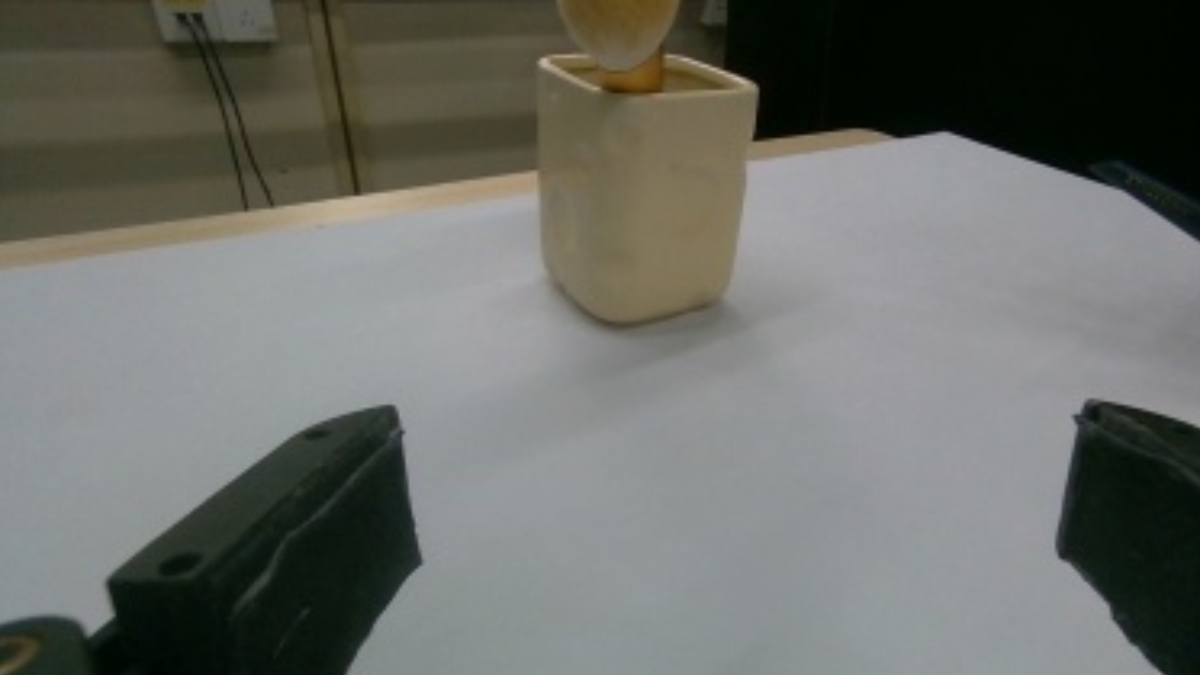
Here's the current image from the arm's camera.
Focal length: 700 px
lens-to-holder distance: 29.3 centimeters
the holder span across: 9.7 centimeters
